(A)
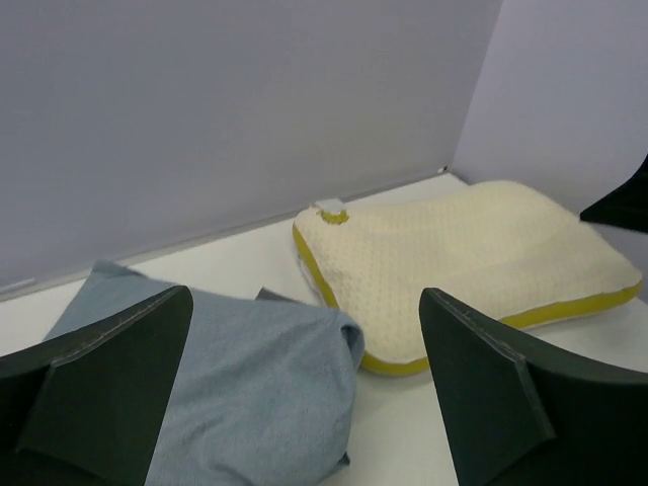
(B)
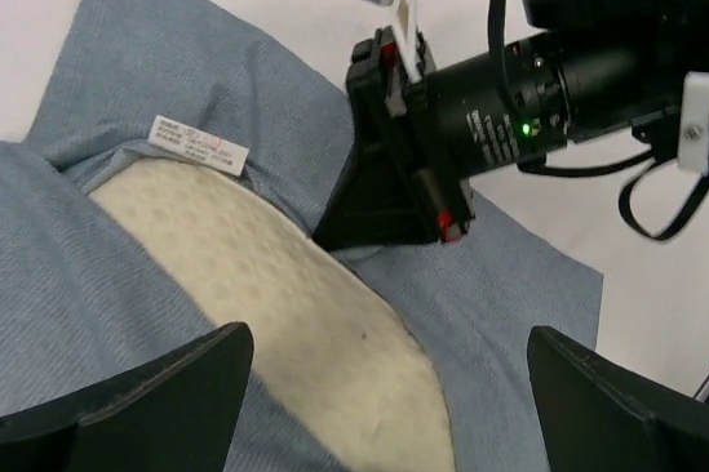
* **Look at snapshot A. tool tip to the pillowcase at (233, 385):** 363 millimetres
